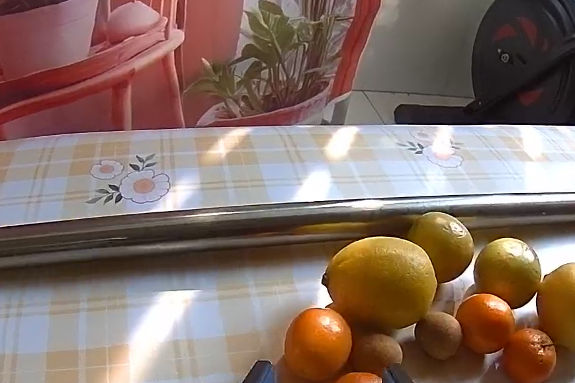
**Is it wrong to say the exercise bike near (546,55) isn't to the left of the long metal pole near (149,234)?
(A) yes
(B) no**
B

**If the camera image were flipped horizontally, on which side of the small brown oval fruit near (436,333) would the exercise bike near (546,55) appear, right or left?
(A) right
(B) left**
B

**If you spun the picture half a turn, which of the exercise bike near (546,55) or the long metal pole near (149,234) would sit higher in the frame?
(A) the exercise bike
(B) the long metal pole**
B

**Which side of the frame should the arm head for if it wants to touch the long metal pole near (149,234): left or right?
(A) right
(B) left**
B

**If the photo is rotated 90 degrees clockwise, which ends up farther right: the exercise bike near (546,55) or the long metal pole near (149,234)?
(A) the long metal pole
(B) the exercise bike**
B

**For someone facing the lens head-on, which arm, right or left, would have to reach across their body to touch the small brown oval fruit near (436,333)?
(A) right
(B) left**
A

